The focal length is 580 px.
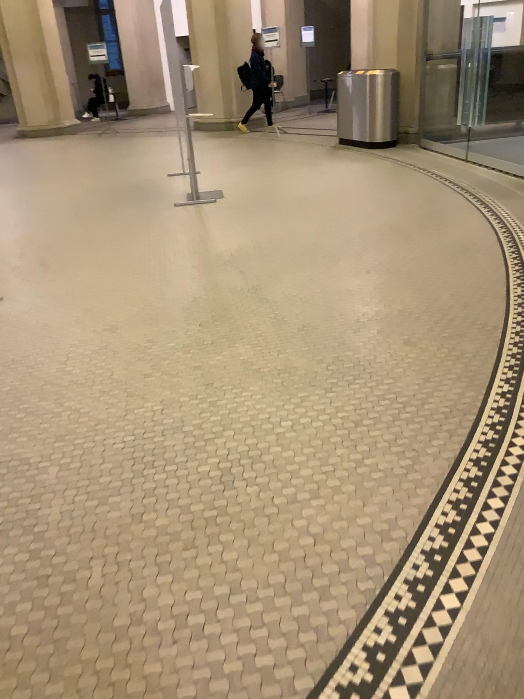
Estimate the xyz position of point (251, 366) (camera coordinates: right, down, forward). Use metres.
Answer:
(-0.05, 0.12, 2.83)

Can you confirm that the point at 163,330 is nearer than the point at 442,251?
Yes

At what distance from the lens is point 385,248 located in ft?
14.1

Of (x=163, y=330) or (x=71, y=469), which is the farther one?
(x=163, y=330)

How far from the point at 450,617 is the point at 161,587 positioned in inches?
31.1

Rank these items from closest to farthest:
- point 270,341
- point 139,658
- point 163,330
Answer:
point 139,658, point 270,341, point 163,330

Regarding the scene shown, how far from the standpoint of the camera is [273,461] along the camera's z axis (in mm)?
2145

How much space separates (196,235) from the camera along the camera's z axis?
16.4 feet

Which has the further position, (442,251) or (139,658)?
(442,251)

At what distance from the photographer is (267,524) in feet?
6.07

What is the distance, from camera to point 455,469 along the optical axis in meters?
2.02

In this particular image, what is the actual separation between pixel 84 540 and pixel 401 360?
1.63 meters

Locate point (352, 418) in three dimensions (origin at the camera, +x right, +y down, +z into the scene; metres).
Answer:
(0.37, 0.31, 2.37)

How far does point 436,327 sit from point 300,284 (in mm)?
1040

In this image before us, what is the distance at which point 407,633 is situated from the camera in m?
1.47

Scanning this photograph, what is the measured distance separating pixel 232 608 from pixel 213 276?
276 centimetres

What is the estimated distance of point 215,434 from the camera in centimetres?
233

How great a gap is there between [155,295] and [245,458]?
1912 mm

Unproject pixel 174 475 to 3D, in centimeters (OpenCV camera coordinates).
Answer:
(-31, 49, 211)

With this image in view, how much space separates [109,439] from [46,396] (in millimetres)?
556

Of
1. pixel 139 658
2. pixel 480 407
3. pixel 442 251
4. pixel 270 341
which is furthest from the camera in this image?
pixel 442 251

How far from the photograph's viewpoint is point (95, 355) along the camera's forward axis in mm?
3062

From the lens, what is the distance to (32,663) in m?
1.48
